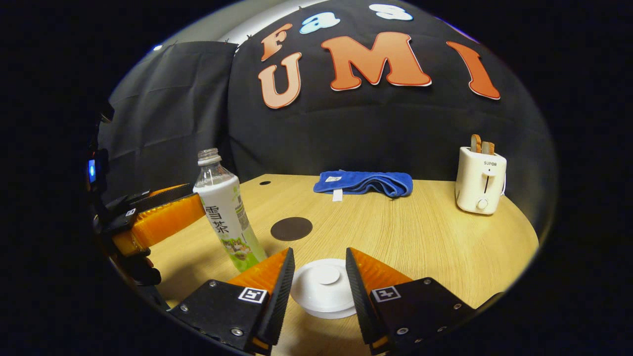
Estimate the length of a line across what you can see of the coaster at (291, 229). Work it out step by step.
Real size ≈ 9.8 cm
Edge pixels: (270, 233), (312, 224)
Size in the image = √((312 − 270)² + (233 − 224)²) = 43 px
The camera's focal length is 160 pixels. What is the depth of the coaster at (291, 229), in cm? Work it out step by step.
Depth = focal length × real size / size in the image = 160 × 9.8 / 43 = 36.5 cm
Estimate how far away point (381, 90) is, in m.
0.409
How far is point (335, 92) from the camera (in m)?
0.495
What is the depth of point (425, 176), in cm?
46.8
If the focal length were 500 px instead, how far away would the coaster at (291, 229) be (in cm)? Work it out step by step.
Depth = focal length × real size / size in the image = 500 × 9.8 / 43 = 114.0 cm
